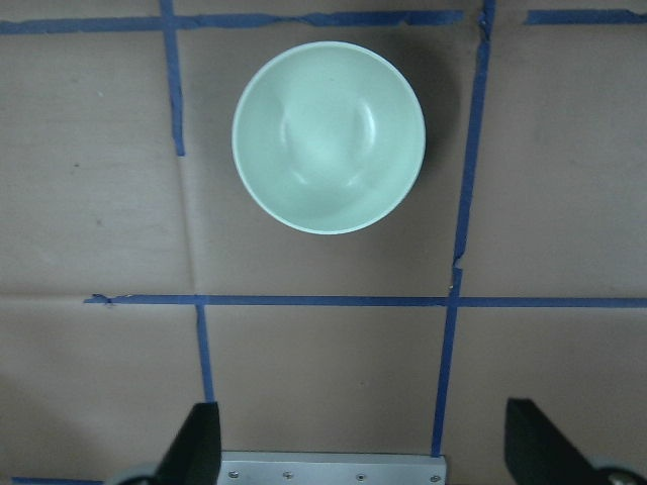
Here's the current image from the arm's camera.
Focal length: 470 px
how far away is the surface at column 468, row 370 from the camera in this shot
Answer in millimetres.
460 mm
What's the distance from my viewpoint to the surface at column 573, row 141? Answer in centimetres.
37.2 cm
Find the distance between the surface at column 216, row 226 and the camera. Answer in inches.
16.2 in
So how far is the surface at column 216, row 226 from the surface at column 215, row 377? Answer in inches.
6.5 in
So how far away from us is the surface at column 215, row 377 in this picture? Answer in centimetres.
47.4 cm
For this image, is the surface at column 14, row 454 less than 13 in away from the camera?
no
